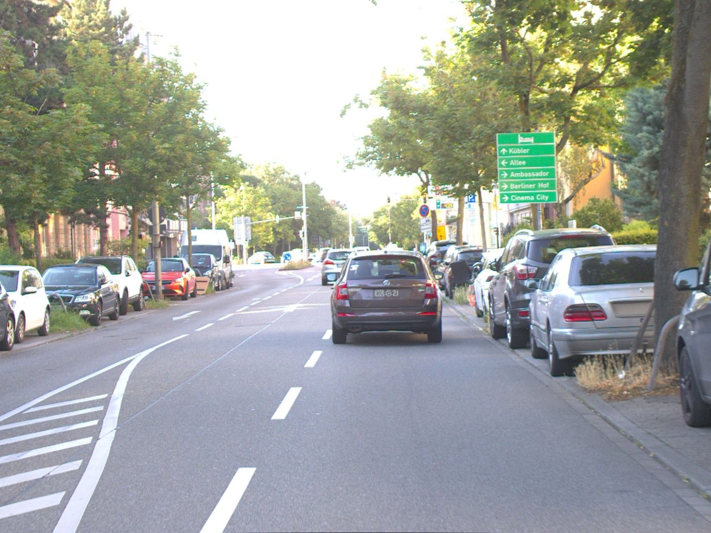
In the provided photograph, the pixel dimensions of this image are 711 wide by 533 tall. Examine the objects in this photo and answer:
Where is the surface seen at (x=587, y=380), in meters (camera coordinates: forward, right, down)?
(15.70, 2.39, 1.17)

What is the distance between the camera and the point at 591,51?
25.2 metres

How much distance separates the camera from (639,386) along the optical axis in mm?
14628

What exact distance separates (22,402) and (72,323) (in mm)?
17150

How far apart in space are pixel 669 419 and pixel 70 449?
497 centimetres

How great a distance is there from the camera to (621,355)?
15.9m

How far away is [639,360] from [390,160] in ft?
174

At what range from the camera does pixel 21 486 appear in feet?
32.4

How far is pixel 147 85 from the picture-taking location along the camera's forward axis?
4553cm

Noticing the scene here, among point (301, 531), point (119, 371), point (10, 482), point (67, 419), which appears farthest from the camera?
point (119, 371)

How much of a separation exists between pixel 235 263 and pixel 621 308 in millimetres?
50340

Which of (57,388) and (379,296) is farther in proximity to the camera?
(379,296)

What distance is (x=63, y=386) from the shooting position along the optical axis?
18224 millimetres

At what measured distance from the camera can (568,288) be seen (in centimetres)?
1729

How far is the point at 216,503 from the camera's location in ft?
30.0

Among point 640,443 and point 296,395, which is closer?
point 640,443

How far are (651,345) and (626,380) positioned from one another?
2.83 ft

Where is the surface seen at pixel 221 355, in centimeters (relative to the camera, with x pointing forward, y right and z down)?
(2158, -191, 125)

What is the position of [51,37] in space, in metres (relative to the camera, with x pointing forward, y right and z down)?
(59.05, -11.81, -8.81)

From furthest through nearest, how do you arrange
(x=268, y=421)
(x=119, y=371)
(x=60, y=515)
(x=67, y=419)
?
(x=119, y=371), (x=67, y=419), (x=268, y=421), (x=60, y=515)

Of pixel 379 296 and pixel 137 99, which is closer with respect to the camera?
pixel 379 296

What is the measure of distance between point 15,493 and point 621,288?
8.35 m

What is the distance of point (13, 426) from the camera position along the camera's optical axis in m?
13.8
